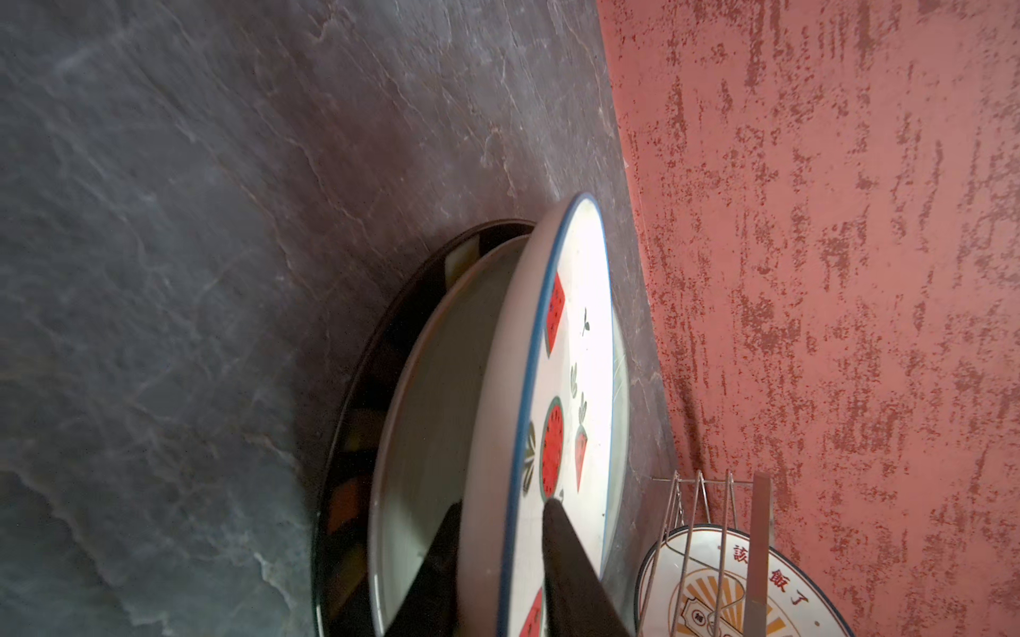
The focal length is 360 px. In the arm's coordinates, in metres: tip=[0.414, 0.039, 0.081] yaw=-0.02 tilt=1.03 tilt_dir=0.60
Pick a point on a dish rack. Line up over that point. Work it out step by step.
Dish rack: pixel (763, 494)
Where the gripper would land: (423, 488)
Error right in the image ~ 0.339 m
Error up in the image ~ -0.093 m
Image right, in the arm's axes = (cos(yaw), sin(yaw)) = (cos(-0.02), sin(-0.02)) = (1.000, -0.020)
Image up, in the arm's axes = (-sin(yaw), cos(yaw)) = (0.020, 1.000)
Move = error right * image right + error up * image up = 0.339 * (1.000, -0.020) + (-0.093) * (0.020, 1.000) = (0.337, -0.100) m
New position = tip + move = (0.414, 0.039) + (0.337, -0.100) = (0.751, -0.061) m
Length of the move = sqrt(0.337**2 + (-0.100)**2) = 0.352 m
Lined up before moving (within 0.02 m)? 0.352 >= 0.02, so no
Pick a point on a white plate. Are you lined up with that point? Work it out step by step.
White plate: pixel (802, 611)
Where the gripper would land: (423, 488)
Error right in the image ~ 0.344 m
Error up in the image ~ -0.185 m
Image right, in the arm's axes = (cos(yaw), sin(yaw)) = (cos(-0.02), sin(-0.02)) = (1.000, -0.020)
Image up, in the arm's axes = (-sin(yaw), cos(yaw)) = (0.020, 1.000)
Move = error right * image right + error up * image up = 0.344 * (1.000, -0.020) + (-0.185) * (0.020, 1.000) = (0.340, -0.192) m
New position = tip + move = (0.414, 0.039) + (0.340, -0.192) = (0.754, -0.153) m
Length of the move = sqrt(0.340**2 + (-0.192)**2) = 0.390 m
Lined up (within 0.02 m)? 0.390 >= 0.02, so no
